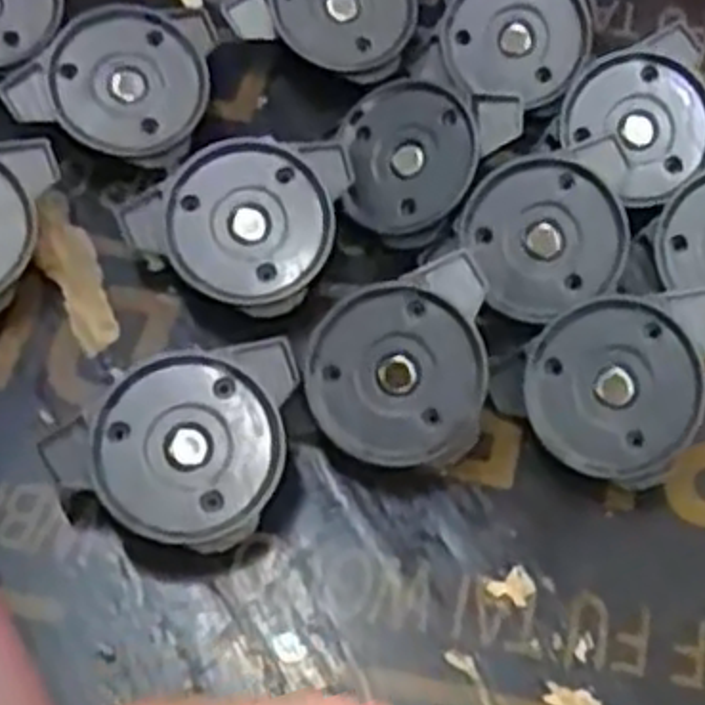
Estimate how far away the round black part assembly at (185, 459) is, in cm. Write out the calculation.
Edges: (39, 447), (286, 445)
Physical span ≈ 5.8 cm
Span in the image = √((286 - 39)² + (447 - 445)²) = 247 px
Focal length ≈ 1180 px
Depth = focal length · physical span / span in the image = 1180 · 5.8 / 247 = 27.7 cm
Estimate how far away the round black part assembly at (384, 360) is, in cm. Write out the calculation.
Edges: (440, 256), (440, 469)
Physical span ≈ 5.2 cm
Span in the image = 469 - 256 = 213 px
Depth = focal length · physical span / span in the image = 1180 · 5.2 / 213 = 28.8 cm
